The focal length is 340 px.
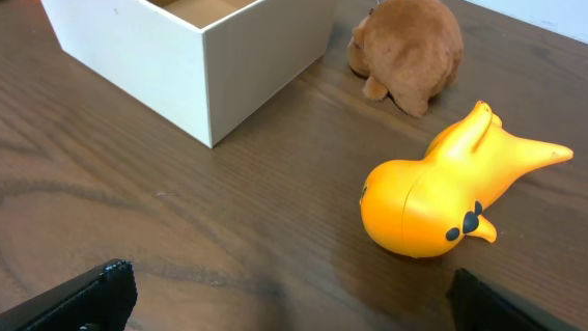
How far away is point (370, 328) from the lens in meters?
0.20

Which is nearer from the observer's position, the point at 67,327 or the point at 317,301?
the point at 67,327

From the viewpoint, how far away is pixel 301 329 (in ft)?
0.63

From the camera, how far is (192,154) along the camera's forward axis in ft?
0.85

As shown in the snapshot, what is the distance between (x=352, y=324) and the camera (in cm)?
19.8

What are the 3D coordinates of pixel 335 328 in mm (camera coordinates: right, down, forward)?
(24, 95, 196)

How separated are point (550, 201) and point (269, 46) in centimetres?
26.4

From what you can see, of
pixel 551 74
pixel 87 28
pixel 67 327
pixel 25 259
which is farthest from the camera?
pixel 551 74

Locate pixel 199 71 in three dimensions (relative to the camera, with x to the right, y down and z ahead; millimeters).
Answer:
(-58, -58, 207)

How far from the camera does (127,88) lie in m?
0.28

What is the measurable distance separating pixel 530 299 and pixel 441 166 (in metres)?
0.12

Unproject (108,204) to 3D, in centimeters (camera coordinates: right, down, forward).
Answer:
(-12.4, 2.6, 22.1)

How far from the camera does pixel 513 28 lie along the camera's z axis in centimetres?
47.5

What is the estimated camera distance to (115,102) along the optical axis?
0.28 metres

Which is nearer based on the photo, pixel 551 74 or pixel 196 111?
pixel 196 111

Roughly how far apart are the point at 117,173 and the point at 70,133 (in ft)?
0.19

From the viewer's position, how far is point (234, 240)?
0.22m

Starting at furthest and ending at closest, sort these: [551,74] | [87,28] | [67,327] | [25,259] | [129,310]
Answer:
[551,74] → [87,28] → [25,259] → [129,310] → [67,327]

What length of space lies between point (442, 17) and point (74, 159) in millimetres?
311

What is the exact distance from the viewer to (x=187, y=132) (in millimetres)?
268

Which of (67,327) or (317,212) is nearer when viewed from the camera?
(67,327)

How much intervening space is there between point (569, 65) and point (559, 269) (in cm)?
32.1

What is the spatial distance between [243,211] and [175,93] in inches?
3.82
